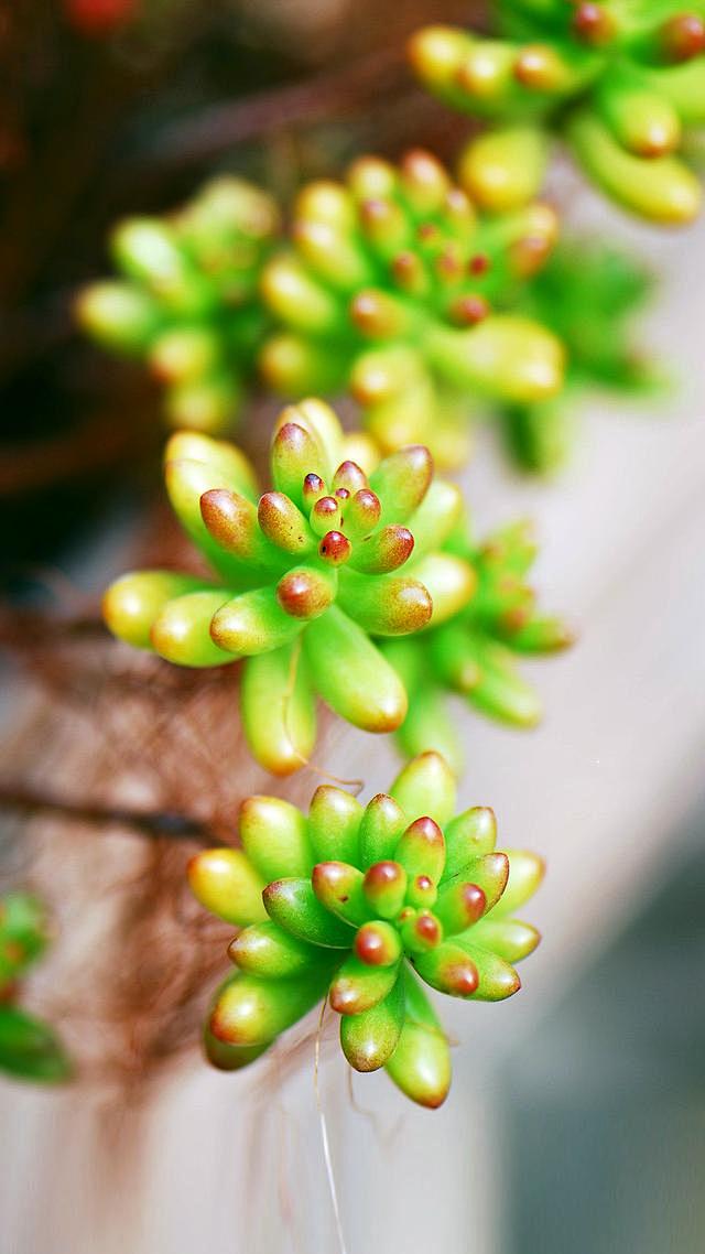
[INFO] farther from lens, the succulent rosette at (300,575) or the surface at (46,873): surface at (46,873)
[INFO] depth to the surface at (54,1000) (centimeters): 29
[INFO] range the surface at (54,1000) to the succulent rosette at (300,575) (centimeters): 12
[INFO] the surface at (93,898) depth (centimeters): 30
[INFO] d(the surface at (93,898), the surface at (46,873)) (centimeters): 1
